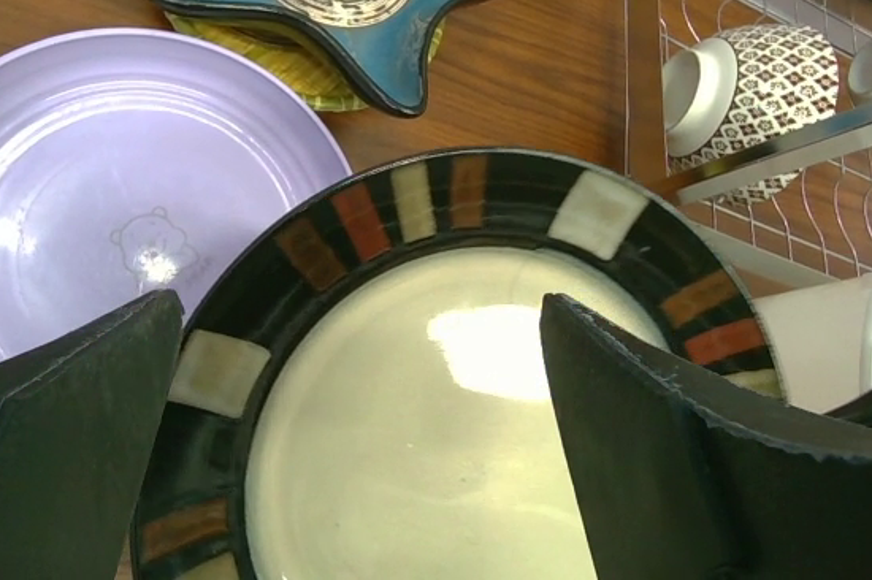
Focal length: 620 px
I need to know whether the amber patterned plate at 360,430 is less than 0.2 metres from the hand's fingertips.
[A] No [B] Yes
[B]
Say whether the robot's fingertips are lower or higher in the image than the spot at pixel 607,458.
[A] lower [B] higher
[B]
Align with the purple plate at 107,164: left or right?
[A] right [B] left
[B]
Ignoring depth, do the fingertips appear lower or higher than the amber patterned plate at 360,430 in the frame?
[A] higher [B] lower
[A]
